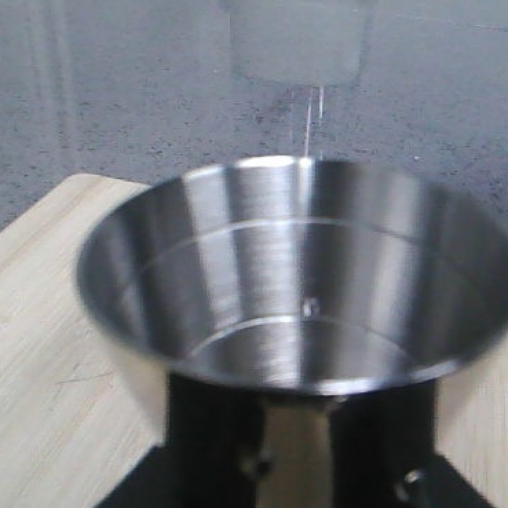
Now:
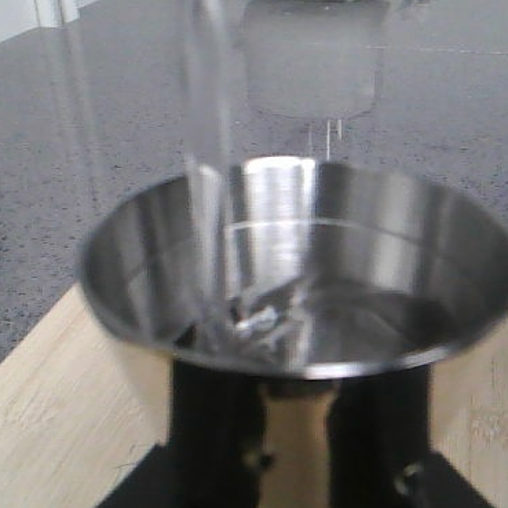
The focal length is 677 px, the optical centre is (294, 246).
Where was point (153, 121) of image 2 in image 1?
[129, 64]
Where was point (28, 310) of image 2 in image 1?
out of view
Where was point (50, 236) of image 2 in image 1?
[11, 164]
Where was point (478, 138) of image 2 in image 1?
[458, 104]
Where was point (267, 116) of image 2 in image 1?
[247, 68]
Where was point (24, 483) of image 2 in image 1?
out of view
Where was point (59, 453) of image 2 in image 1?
[0, 366]
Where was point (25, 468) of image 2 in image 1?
out of view
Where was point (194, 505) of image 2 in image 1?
on the gripper
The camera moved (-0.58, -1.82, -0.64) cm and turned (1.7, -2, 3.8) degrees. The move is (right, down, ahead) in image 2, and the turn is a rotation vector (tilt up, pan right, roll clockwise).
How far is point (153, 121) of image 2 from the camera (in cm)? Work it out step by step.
In image 1: (129, 64)
Lens distortion: small
Corrected for the turn = (129, 64) rotated by (-1.7, 2, -3.8) degrees = (144, 97)
Disparity in y = 97 − 121 = -24 px
Pixels from centre = 97 − 246 = -149 px
Depth = (focal length × move down − pixels from centre × move ahead) ÷ disparity = (677 × (-1.82) − (-149) × (-0.64)) ÷ (-24) = (-1232.14 − 95.36) ÷ (-24) = -1327.5 ÷ (-24) = 55.3 cm
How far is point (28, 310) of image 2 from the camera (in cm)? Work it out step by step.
In image 1: out of view, so can't triangulate
Depth ≈ 32.7 cm
